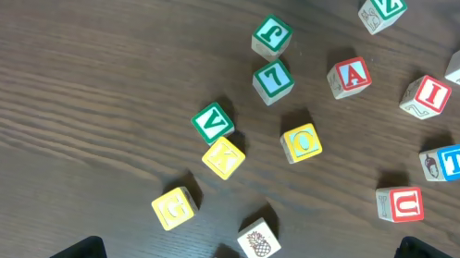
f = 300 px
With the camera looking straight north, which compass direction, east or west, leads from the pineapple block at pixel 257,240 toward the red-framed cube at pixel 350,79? East
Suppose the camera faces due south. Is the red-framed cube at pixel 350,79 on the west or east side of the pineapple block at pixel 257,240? West
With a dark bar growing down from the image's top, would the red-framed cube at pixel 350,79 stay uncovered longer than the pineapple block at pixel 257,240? No
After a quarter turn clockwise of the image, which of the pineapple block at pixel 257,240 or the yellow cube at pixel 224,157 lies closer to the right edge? The yellow cube
